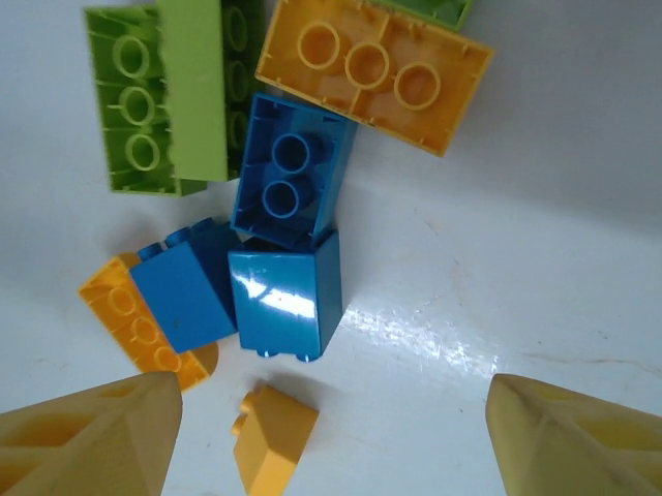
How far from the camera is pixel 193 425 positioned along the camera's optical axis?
0.701 feet

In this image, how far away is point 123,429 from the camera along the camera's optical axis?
0.070m

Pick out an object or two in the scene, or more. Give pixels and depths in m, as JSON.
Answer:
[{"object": "blue bricks", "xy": [284, 299], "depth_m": 0.138}, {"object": "small yellow brick", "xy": [274, 440], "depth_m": 0.166}]

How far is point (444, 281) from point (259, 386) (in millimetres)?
102

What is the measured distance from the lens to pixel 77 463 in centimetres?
5.8

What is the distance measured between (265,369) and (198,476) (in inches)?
3.57

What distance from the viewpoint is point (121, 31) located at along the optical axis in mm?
139

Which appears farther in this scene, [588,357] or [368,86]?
[588,357]

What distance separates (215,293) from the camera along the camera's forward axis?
0.145 m

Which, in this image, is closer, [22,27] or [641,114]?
[641,114]

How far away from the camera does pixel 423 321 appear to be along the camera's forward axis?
0.162m

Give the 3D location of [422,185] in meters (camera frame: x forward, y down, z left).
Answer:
(0.146, -0.023, -0.034)

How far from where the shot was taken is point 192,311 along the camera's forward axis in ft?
0.494

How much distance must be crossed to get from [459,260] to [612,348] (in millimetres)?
63

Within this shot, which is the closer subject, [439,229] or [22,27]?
[439,229]

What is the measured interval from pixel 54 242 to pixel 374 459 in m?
0.189

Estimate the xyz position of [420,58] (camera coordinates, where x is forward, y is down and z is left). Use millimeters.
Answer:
(117, -55, -26)

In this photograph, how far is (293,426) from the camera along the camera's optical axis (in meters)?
0.175
